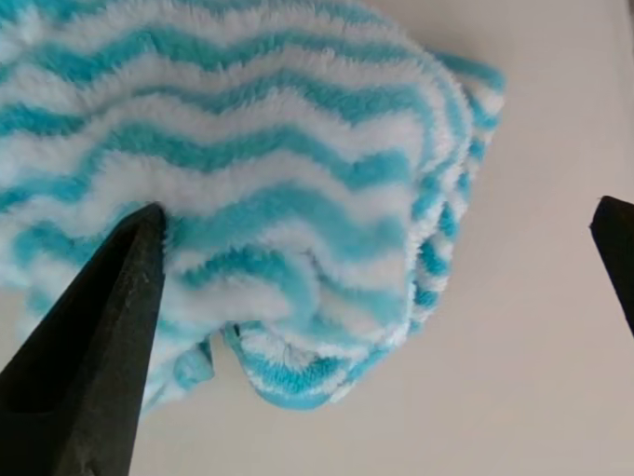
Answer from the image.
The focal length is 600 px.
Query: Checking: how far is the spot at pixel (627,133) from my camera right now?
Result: about 29 cm
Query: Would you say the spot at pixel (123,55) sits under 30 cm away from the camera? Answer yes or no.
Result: yes
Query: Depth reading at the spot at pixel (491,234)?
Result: about 29 cm
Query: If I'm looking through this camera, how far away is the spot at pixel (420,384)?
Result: about 30 cm
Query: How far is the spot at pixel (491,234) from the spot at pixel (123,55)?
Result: about 19 cm
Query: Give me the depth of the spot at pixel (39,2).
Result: about 16 cm
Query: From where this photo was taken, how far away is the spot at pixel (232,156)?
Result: about 15 cm
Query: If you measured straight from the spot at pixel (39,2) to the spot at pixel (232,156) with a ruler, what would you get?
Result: about 7 cm
